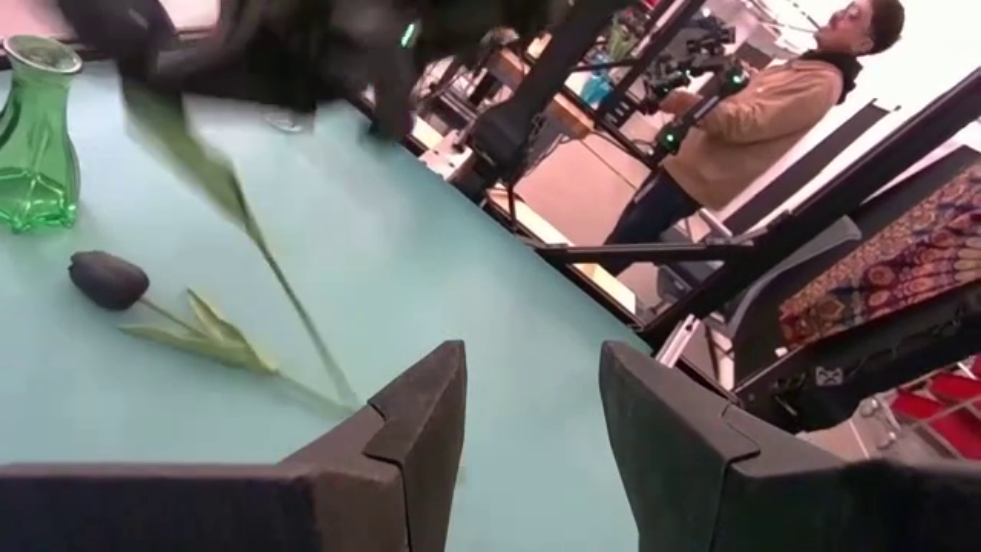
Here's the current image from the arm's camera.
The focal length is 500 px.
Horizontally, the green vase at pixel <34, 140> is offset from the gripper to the left.
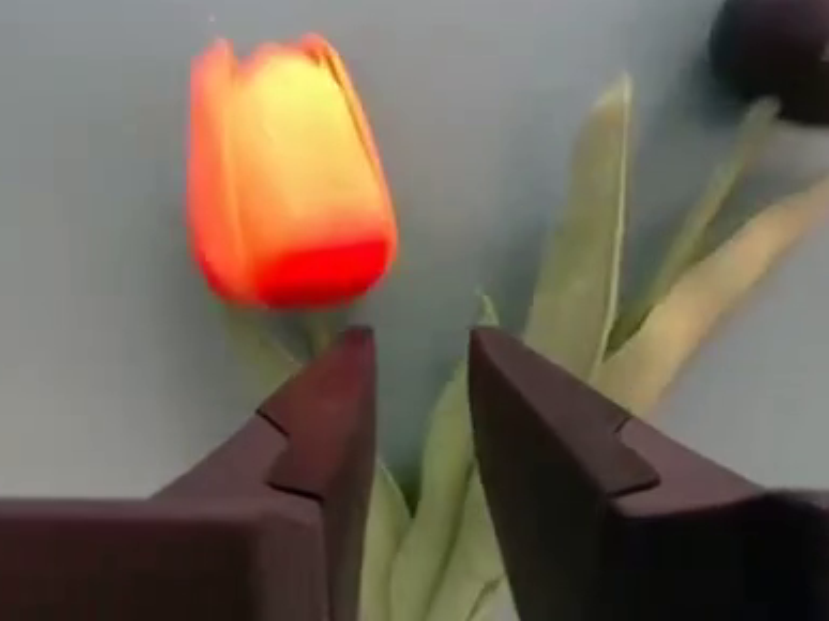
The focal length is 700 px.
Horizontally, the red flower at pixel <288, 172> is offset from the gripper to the left.
